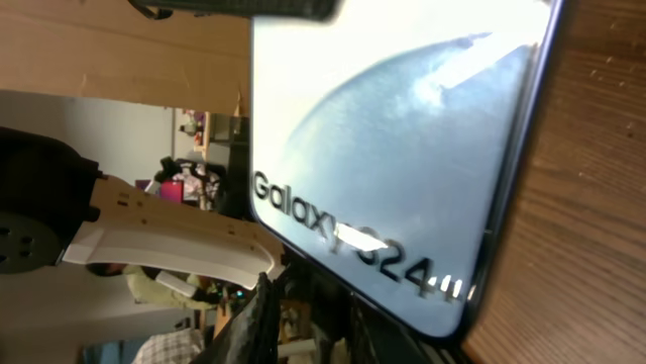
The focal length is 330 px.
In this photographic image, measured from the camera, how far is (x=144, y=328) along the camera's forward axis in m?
4.026

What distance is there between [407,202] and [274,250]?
32.0 cm

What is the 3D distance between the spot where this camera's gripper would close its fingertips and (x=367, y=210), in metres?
0.037

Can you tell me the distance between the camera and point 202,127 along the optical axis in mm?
3724

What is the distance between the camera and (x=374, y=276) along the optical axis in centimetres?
7.3

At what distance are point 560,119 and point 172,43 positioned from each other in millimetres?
754

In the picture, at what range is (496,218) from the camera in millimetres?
56

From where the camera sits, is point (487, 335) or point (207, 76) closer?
point (487, 335)

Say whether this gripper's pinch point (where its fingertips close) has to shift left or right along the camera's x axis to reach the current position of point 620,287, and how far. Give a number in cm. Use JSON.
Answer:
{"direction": "right", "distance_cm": 20.1}

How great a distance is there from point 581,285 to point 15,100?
4.310 metres

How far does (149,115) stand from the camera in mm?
3551

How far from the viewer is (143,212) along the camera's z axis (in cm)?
29.2

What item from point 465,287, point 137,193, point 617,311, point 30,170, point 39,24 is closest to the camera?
point 465,287

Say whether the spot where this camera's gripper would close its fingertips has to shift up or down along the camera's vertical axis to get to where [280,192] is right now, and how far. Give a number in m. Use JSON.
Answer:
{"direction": "up", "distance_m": 0.031}

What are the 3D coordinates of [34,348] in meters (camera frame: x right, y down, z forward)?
(-3.168, 1.863, 3.614)

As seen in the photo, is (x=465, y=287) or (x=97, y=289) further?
(x=97, y=289)

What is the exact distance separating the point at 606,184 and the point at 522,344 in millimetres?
148

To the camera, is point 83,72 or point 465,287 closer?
point 465,287

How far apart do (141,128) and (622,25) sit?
3975 mm

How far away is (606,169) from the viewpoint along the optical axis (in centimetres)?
22.6

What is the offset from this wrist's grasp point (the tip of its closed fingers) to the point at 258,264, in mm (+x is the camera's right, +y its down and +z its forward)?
(-66, 56, 259)

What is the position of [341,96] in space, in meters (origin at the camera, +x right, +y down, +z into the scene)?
(0.005, -0.019, 0.075)

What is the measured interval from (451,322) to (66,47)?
86.5 cm

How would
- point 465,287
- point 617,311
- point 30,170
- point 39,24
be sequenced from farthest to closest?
point 39,24 → point 30,170 → point 617,311 → point 465,287

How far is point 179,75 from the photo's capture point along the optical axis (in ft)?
2.487

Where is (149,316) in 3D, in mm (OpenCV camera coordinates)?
(-2110, 1691, 4031)

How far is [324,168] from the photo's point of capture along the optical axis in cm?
8.0
